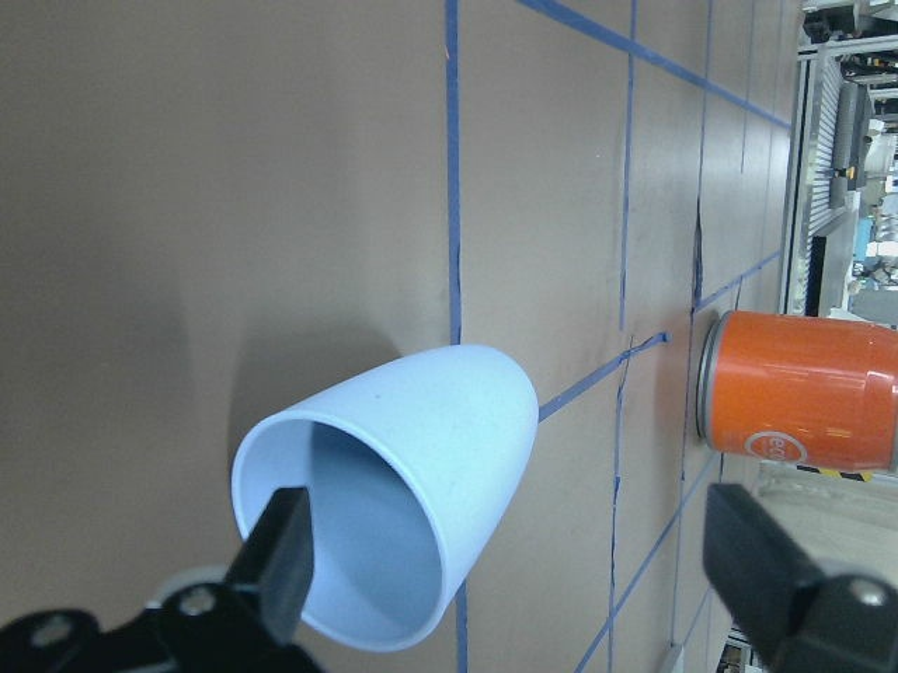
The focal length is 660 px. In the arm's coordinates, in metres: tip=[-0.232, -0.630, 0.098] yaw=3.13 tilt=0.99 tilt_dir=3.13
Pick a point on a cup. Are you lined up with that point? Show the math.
Cup: pixel (410, 454)
Going straight down, the gripper lands at: (408, 466)
Gap right in the image: about 0.003 m
Gap up in the image: about 0.002 m
Image right, in the arm's axes = (cos(yaw), sin(yaw)) = (cos(3.13), sin(3.13)) = (-1.000, 0.012)
Image up, in the arm's axes = (-sin(yaw), cos(yaw)) = (-0.012, -1.000)
Move = gap right * image right + gap up * image up = 0.003 * (-1.000, 0.012) + 0.002 * (-0.012, -1.000) = (-0.003, -0.002) m
New position = tip + move = (-0.232, -0.630) + (-0.003, -0.002) = (-0.235, -0.632) m
Distance to move = sqrt((-0.003)^2 + (-0.002)^2) = 0.004 m
Lined up (within 0.02 m)? 0.004 < 0.02, so yes
